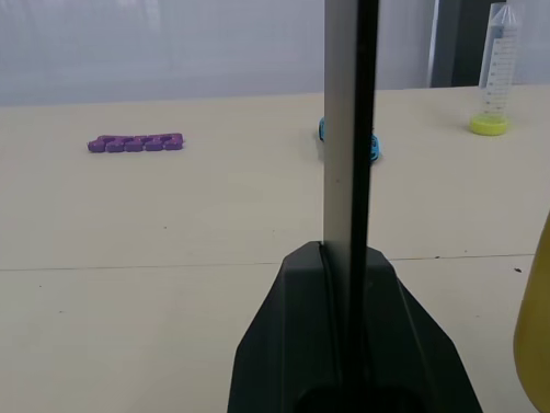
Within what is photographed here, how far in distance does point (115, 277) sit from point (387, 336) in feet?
0.755

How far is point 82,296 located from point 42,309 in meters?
0.021

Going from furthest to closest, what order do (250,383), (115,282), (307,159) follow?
(307,159) > (115,282) > (250,383)

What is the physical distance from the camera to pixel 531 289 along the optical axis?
0.307 ft

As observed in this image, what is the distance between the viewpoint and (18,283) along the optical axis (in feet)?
0.881

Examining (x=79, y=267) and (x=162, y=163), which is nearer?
(x=79, y=267)

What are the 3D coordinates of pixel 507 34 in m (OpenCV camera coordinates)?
(0.224, -0.166, 0.403)

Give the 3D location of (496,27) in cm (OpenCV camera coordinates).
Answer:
(21.7, -17.5, 41.0)

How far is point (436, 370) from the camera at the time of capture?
0.206ft

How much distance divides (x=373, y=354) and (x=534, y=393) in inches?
2.30

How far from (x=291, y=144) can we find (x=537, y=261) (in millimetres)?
362

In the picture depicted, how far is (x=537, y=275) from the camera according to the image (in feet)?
0.300

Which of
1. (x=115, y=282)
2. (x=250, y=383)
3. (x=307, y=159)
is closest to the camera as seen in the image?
(x=250, y=383)

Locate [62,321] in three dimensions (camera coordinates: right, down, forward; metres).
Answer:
(-0.112, 0.061, 0.234)

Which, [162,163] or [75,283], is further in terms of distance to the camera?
[162,163]

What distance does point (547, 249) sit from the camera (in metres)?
0.089

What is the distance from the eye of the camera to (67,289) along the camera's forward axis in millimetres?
259

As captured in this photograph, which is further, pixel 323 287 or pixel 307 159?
pixel 307 159

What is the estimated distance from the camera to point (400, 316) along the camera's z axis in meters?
0.070

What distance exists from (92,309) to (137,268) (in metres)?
0.038

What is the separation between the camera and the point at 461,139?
427 mm

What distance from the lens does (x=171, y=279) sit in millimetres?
259

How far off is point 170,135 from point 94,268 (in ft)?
0.737
